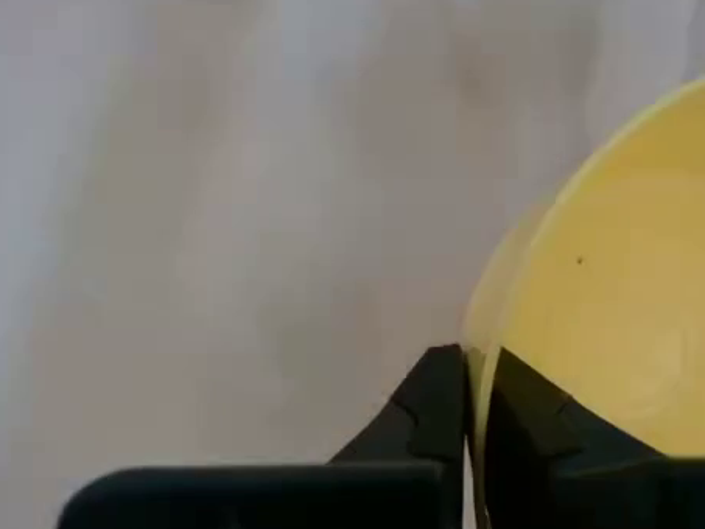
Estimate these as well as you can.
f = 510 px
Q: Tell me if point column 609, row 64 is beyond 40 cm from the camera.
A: no
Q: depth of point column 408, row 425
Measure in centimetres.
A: 6.7 cm
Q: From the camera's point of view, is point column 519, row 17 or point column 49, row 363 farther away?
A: point column 519, row 17
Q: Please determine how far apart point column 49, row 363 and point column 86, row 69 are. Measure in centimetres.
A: 10.1 cm
